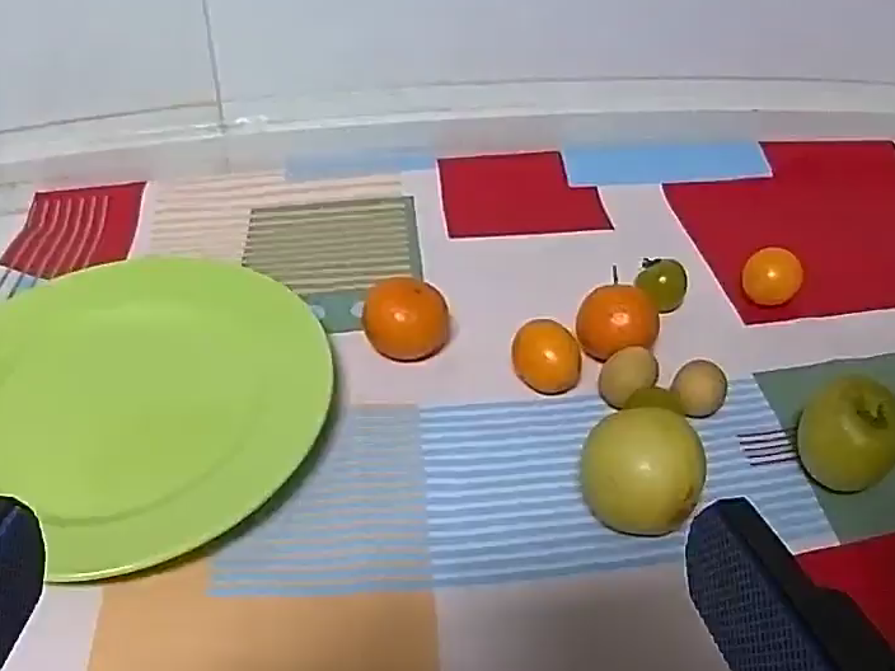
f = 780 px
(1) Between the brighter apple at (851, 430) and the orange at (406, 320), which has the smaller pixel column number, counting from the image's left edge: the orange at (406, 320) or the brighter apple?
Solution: the orange
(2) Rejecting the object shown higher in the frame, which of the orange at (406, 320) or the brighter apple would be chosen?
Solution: the brighter apple
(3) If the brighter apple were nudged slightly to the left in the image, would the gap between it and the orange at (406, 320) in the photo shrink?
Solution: yes
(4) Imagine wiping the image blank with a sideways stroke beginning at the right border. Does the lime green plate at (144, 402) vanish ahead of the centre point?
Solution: no
